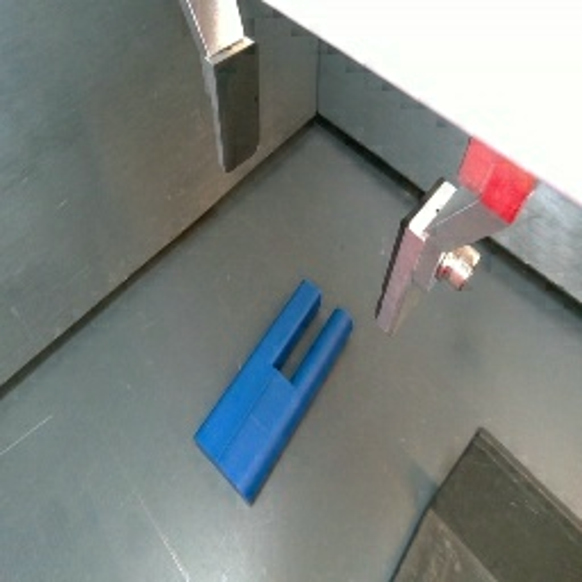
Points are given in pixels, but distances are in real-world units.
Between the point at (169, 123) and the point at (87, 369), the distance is 13.5 centimetres.
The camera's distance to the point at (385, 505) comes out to 18.7 centimetres.
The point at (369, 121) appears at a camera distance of 29.5 centimetres.
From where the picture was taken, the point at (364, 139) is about 29.7 centimetres away.
